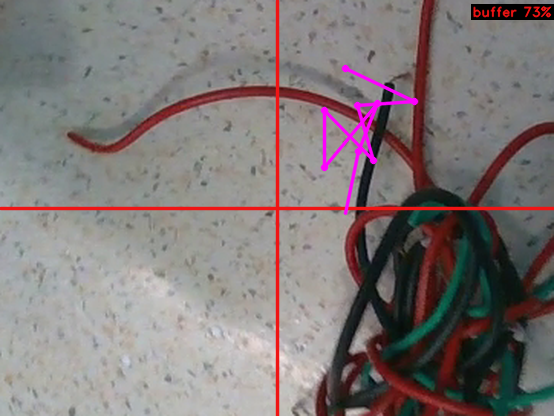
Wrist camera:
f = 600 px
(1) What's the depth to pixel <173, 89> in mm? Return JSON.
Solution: {"result_mm": 213}
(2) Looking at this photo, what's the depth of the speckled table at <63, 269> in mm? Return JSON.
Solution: {"result_mm": 235}
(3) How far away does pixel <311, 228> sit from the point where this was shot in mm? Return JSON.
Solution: {"result_mm": 197}
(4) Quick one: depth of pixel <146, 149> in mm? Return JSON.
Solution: {"result_mm": 218}
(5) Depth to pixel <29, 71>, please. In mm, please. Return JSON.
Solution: {"result_mm": 234}
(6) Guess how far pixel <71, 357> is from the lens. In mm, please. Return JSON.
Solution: {"result_mm": 237}
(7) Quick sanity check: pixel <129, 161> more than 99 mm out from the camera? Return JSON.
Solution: {"result": true}
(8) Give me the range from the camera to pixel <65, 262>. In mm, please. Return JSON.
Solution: {"result_mm": 235}
